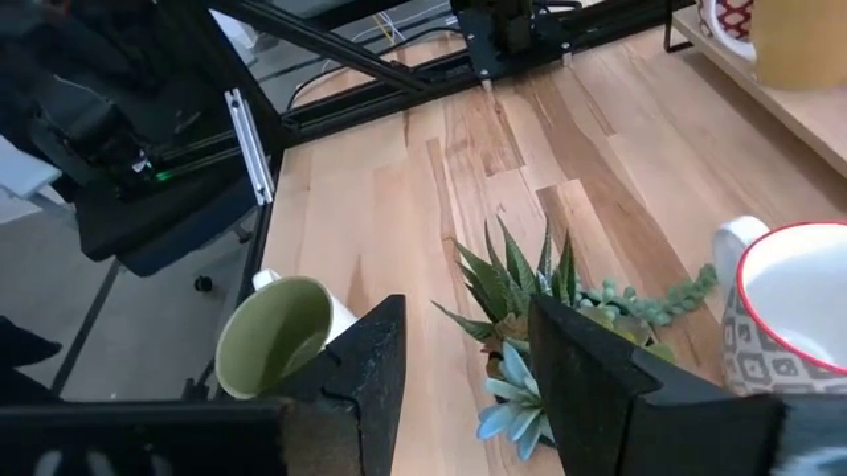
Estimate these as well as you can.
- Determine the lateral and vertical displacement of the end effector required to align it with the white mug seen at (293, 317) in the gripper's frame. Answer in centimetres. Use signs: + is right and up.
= -12.4, -12.9
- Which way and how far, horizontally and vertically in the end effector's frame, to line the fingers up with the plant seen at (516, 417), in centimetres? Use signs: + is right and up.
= 3.4, -11.0
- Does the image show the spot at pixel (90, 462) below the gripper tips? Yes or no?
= Yes.
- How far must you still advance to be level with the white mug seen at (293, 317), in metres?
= 0.212
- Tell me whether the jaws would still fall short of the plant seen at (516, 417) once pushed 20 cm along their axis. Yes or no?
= No.
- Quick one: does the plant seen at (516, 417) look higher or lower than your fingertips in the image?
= Lower.
